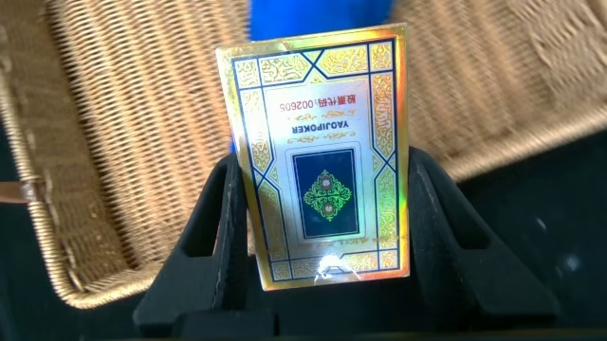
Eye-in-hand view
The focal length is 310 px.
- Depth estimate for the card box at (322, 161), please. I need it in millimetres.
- 106 millimetres
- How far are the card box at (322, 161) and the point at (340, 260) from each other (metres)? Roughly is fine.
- 0.04 metres
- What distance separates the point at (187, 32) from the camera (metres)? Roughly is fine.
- 0.28 metres
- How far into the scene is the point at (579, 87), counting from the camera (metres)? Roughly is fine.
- 0.20 metres
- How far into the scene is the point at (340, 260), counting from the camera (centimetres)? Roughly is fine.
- 12 centimetres
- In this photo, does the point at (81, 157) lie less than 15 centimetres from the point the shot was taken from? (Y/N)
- N
